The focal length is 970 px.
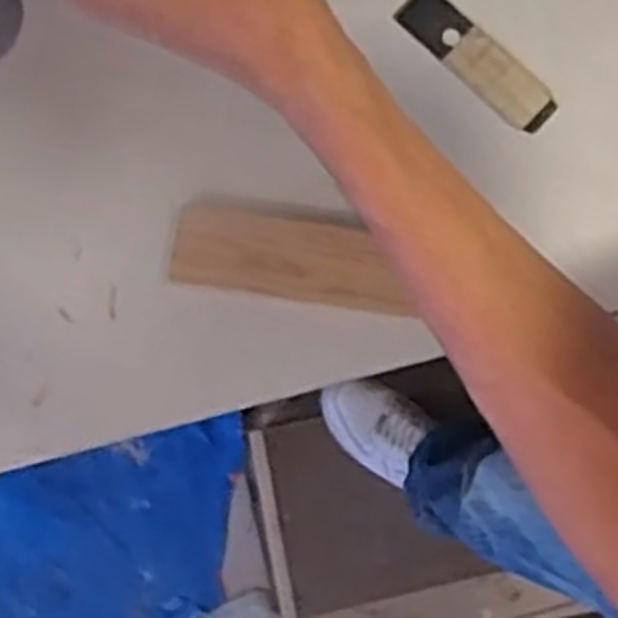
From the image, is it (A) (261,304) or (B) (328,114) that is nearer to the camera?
(B) (328,114)

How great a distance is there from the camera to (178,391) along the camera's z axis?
897mm

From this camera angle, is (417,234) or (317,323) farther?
(317,323)

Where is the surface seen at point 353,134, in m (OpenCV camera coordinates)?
(0.015, -0.059, 0.321)

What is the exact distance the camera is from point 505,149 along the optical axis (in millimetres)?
893

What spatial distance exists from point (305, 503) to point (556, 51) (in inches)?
28.23

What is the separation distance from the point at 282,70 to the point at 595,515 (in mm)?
187

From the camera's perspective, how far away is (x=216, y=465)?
179.1 cm

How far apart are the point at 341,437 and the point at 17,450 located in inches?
21.13

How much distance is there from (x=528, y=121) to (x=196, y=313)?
1.187ft

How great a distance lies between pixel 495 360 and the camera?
1.101 ft

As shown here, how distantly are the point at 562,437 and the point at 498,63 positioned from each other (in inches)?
25.49

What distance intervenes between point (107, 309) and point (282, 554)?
590 mm

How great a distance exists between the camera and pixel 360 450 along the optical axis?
1330 millimetres

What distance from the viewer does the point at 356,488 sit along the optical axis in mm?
1346

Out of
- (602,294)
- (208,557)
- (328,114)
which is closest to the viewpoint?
(328,114)

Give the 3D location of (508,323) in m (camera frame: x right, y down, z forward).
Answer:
(0.068, 0.005, 0.330)

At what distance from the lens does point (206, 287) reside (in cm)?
88.9

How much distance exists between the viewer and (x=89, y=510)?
182.3 cm

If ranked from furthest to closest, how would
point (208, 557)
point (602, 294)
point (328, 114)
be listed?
point (208, 557), point (602, 294), point (328, 114)

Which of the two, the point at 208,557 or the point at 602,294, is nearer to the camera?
the point at 602,294

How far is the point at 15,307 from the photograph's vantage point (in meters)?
0.94

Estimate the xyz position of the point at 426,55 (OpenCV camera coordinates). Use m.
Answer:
(0.113, -0.245, 0.906)
